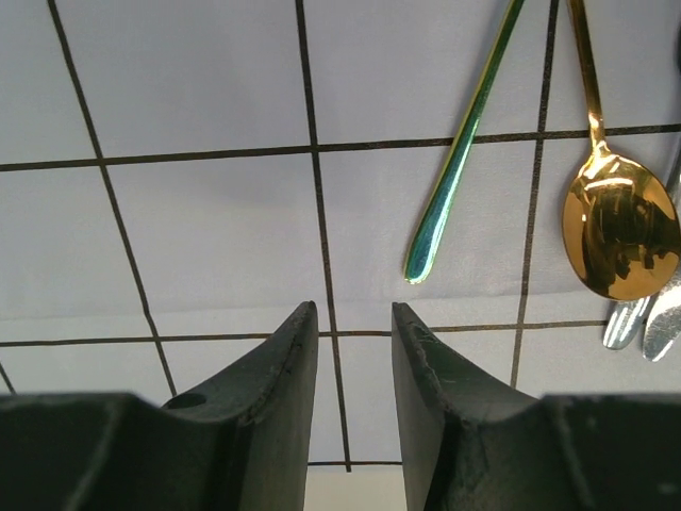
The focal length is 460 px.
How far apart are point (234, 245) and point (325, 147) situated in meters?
0.056

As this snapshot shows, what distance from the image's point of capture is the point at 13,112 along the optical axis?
6.73 inches

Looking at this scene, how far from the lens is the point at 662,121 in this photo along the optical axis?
15.6 centimetres

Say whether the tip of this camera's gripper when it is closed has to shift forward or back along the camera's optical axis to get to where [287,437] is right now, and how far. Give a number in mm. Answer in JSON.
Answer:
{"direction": "back", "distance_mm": 68}

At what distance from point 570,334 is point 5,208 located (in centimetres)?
24.3

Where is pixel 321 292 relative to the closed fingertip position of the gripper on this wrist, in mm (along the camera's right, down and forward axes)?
(-12, -3, 47)

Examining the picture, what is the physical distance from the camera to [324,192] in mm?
176

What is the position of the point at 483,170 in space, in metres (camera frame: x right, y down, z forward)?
(0.053, -0.032, 0.168)

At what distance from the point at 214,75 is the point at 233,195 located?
0.144 ft

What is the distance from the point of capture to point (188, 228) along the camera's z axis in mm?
187

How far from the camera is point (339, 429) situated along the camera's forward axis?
9.09 inches

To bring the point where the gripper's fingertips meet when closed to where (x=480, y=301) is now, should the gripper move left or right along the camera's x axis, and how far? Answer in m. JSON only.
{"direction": "right", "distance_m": 0.055}

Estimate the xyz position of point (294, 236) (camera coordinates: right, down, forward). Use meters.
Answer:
(-0.018, -0.008, 0.186)

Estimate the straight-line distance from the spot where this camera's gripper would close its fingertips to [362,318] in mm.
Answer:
53

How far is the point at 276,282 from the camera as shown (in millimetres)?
196

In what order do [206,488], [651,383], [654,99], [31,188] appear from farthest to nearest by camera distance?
[651,383] → [31,188] → [654,99] → [206,488]

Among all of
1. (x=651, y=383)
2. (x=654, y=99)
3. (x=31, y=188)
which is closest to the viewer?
(x=654, y=99)

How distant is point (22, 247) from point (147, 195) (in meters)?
0.063

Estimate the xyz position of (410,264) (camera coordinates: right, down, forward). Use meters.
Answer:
(0.028, 0.004, 0.185)

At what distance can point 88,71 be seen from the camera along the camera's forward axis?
0.163 meters

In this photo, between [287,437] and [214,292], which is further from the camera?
[214,292]

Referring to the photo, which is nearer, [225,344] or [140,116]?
[140,116]

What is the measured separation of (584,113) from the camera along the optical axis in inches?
6.16

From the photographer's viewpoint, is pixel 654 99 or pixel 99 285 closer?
pixel 654 99

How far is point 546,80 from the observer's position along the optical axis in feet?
0.501

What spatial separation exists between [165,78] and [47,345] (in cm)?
14.2

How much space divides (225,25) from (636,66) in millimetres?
139
